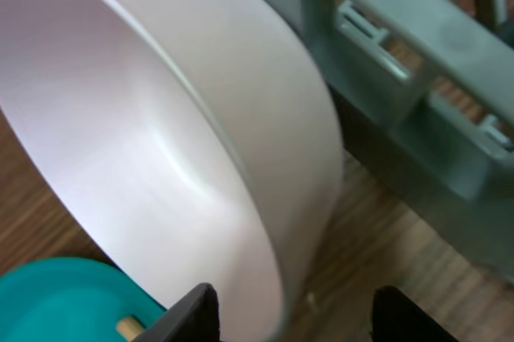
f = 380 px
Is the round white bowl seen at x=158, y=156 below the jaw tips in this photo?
No.
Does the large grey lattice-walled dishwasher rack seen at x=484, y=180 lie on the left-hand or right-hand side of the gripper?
That's right.
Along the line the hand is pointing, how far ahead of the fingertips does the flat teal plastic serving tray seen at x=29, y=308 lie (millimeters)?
Roughly 49mm ahead of the tips.
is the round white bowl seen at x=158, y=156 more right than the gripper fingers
no
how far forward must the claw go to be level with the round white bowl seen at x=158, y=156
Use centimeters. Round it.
7cm along the approach axis.
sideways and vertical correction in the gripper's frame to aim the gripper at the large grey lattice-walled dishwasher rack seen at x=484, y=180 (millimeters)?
It's 48mm to the right and 28mm up in the gripper's frame.
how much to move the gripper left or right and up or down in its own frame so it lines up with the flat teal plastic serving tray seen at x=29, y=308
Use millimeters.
To line the gripper up with the flat teal plastic serving tray seen at x=29, y=308 in its own frame, it should move 114mm to the left and 52mm down.
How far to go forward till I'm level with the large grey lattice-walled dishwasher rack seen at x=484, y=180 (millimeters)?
Roughly 14mm ahead of the tips.
